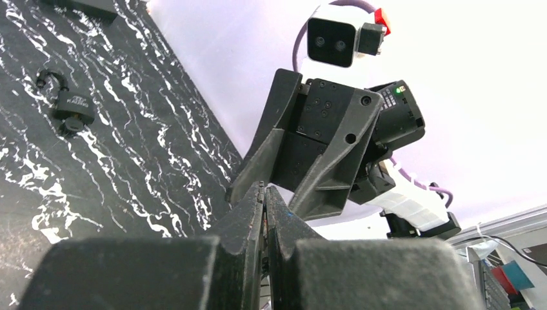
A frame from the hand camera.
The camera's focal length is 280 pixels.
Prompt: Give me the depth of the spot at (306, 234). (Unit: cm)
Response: approx. 8.3 cm

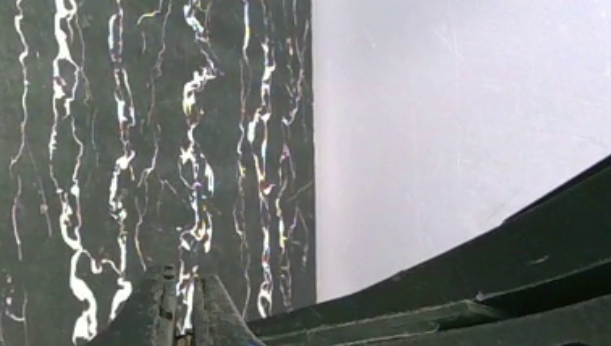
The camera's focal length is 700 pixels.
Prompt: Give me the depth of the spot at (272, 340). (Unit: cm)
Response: approx. 15.0 cm

